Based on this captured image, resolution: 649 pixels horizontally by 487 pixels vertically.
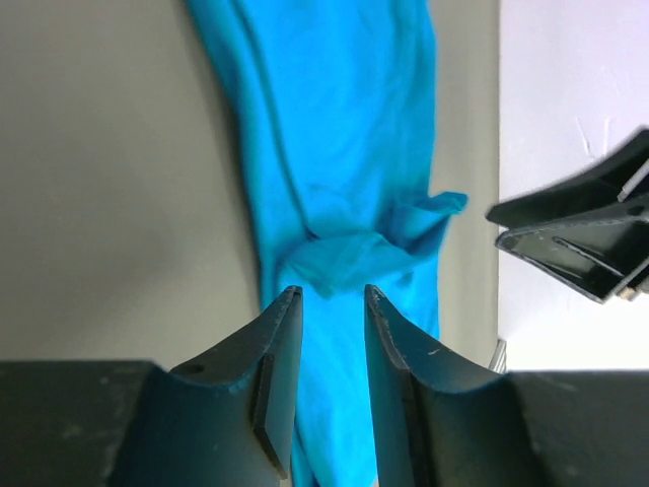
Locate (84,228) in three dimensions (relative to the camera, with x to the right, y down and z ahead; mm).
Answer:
(-78, -5, 125)

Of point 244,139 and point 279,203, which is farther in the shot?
point 279,203

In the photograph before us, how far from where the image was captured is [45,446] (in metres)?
0.030

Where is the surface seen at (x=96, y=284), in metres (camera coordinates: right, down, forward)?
(-0.077, 0.013, 0.130)

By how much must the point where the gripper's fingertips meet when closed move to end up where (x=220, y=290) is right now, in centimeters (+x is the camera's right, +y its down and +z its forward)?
(-4.9, 0.1, 2.6)

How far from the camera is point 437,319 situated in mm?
374

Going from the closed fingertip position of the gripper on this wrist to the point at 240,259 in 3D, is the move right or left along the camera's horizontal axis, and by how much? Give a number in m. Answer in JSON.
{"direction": "left", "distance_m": 0.042}

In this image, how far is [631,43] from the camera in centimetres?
49.0

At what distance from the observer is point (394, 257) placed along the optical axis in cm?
23.1

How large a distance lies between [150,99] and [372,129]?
15.0cm

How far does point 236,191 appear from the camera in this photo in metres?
0.176

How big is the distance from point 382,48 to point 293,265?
6.31 inches

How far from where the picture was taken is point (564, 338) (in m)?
0.724

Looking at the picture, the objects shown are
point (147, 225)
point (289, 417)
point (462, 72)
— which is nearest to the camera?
point (289, 417)

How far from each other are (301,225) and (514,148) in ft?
1.729

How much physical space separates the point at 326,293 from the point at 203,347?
5.9 centimetres

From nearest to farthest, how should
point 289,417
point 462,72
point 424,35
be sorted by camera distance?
1. point 289,417
2. point 424,35
3. point 462,72

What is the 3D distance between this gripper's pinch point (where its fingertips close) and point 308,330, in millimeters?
69

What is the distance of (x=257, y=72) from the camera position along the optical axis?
16.1 cm

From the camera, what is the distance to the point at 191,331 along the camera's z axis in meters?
0.165

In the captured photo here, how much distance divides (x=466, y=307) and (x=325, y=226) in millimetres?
384

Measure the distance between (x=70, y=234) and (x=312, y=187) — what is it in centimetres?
11.4

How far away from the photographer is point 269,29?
16.4 centimetres

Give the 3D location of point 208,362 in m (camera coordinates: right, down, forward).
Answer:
(-0.024, 0.023, 0.078)

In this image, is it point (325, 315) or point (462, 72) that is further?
point (462, 72)

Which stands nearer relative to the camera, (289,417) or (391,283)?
(289,417)

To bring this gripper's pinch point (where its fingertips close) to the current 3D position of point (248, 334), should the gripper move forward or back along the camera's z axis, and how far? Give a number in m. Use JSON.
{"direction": "back", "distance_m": 0.053}
